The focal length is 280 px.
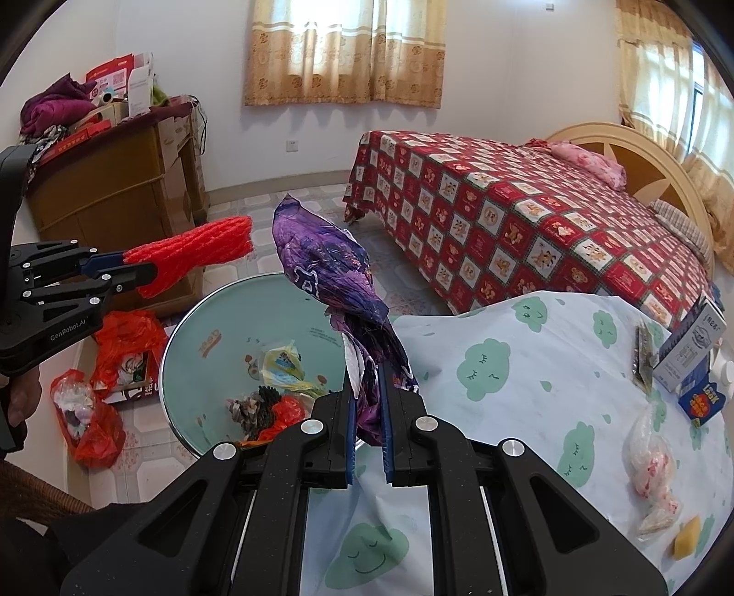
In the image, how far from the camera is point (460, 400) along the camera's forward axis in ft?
0.644

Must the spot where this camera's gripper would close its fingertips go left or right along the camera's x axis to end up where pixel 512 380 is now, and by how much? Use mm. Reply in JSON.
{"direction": "right", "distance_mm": 126}

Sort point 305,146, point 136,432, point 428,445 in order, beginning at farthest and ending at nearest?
point 305,146 → point 136,432 → point 428,445

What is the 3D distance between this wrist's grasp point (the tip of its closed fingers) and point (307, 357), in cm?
25.3

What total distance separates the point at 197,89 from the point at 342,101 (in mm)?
1032

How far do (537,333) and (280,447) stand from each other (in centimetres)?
27.5

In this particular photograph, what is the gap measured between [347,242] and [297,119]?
2.036 m

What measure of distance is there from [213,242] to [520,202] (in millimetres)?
683

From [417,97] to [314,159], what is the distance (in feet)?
3.268

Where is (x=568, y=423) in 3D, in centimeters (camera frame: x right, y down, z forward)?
(17.8, 10.6, 18.1)

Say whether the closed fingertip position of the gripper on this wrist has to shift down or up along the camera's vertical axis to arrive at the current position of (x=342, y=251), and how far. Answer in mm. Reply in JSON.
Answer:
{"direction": "up", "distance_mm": 64}

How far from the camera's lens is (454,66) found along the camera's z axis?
1.725 metres

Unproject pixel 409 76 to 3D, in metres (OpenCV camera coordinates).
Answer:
(0.369, -1.763, 1.684)

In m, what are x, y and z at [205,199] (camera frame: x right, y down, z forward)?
(-1.071, -0.694, 1.626)

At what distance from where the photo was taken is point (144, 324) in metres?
0.754

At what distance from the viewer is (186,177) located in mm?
1306

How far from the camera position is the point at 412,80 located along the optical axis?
171.5 centimetres

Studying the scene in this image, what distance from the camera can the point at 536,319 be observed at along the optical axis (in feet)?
0.872

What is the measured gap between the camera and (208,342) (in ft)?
0.945

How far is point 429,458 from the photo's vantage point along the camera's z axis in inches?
2.60

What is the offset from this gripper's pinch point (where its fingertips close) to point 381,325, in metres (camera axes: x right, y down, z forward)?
(0.008, -0.025, 0.002)

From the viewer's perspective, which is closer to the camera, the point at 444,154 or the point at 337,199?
the point at 444,154

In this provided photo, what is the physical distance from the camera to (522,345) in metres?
0.238

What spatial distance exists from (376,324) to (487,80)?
298.4cm

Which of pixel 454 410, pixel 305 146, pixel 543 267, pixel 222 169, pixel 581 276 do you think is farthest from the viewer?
pixel 305 146

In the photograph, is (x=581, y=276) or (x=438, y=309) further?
(x=438, y=309)

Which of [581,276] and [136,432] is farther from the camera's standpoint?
[136,432]
